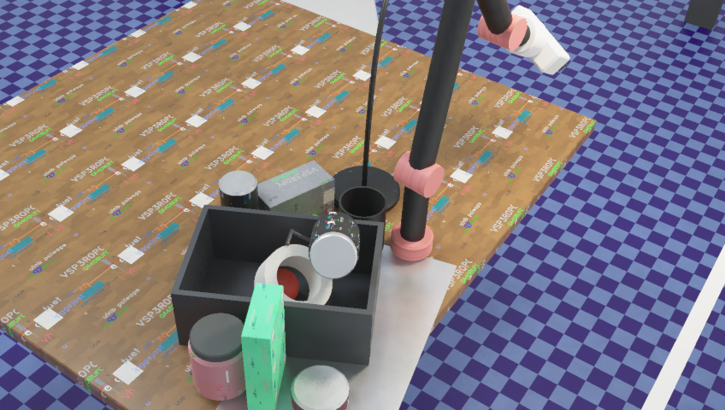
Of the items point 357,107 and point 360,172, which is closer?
point 360,172

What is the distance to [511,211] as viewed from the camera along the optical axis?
1.563 meters

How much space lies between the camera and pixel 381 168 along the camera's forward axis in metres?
1.643

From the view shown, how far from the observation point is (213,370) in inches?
45.92

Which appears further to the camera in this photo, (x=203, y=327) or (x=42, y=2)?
(x=42, y=2)

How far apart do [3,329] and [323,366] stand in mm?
532

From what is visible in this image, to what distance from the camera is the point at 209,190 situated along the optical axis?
1573mm

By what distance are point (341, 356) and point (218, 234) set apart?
0.306 metres

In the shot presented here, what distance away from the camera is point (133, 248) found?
1450 millimetres

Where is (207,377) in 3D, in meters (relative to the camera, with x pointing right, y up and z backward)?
(-0.223, -0.248, -1.181)

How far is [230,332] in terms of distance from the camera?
118.4 centimetres

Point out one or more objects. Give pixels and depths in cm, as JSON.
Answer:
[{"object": "box", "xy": [264, 347], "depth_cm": 110.6}]

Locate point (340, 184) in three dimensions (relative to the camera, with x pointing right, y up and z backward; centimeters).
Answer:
(-4.2, 4.0, -157.5)

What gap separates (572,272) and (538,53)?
4.074ft

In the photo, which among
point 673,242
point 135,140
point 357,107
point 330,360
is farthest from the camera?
point 673,242

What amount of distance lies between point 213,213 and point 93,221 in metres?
0.278

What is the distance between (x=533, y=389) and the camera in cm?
223.3

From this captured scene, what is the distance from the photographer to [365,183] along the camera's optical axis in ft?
5.115
